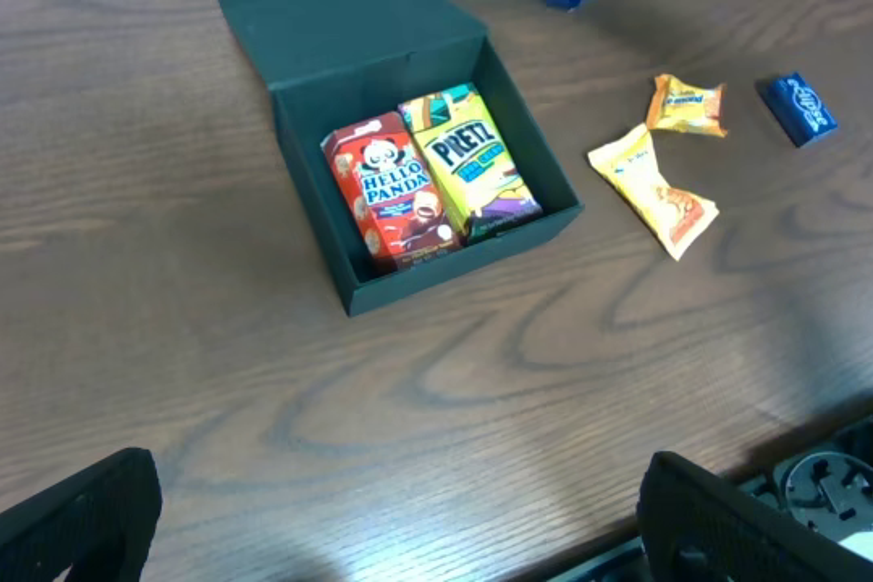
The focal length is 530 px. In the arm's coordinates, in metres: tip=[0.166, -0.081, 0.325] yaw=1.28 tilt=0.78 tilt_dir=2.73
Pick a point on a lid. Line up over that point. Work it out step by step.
Lid: at (306, 37)
Where the gripper would land: (337, 466)
Offset right in the picture ≈ -0.046 m
Offset up in the picture ≈ 0.353 m
Picture right, in the arm's axes = (cos(yaw), sin(yaw)) = (cos(1.28), sin(1.28)) = (0.287, 0.958)
Picture up, in the arm's axes = (-sin(yaw), cos(yaw)) = (-0.958, 0.287)
Move = offset right × picture right + offset up × picture up = -0.046 × (0.287, 0.958) + 0.353 × (-0.958, 0.287) = (-0.351, 0.057) m
Target = tip + move = (0.166, -0.081) + (-0.351, 0.057) = (-0.185, -0.024) m
Length of the move = √((-0.351)² + 0.057²) = 0.356 m
Lined up before moving (within 0.02 m)? 0.356 ≥ 0.02, so no
